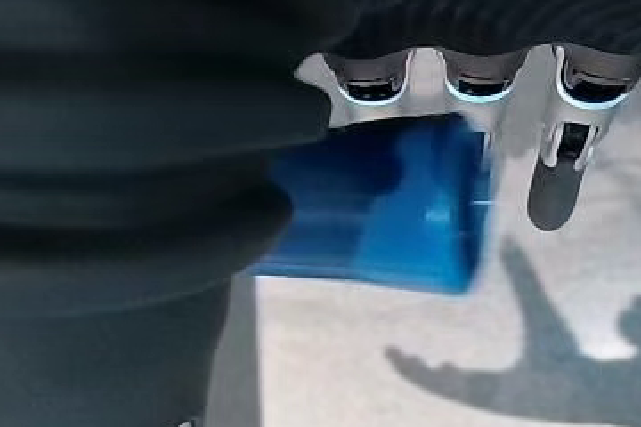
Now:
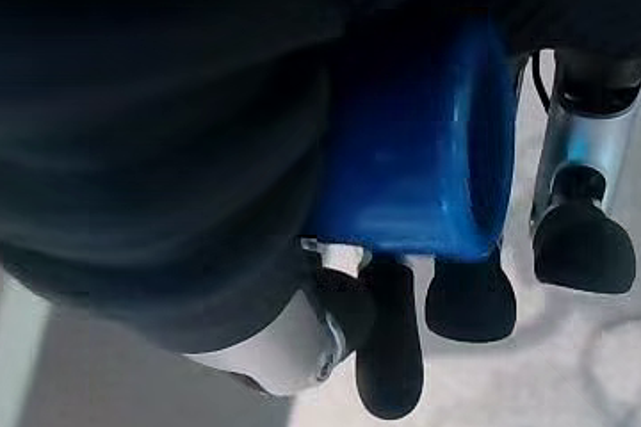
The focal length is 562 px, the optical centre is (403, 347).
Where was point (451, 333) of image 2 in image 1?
moved
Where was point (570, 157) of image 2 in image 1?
on the gripper
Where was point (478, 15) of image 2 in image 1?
moved
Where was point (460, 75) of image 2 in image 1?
moved
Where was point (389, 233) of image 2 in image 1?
on the gripper
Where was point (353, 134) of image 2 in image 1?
moved
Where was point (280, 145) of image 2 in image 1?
on the gripper
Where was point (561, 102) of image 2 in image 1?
on the gripper
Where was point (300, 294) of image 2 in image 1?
on the gripper
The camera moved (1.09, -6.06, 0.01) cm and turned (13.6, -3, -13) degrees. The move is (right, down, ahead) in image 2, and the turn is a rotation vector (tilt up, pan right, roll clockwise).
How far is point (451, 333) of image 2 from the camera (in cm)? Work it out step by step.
Match in image 1: it moved, so can't triangulate
Estimated depth ~ 14.1 cm
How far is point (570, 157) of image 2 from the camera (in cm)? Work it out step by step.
Match in image 1: it moves with the camera, so can't triangulate
Estimated depth ~ 13.9 cm
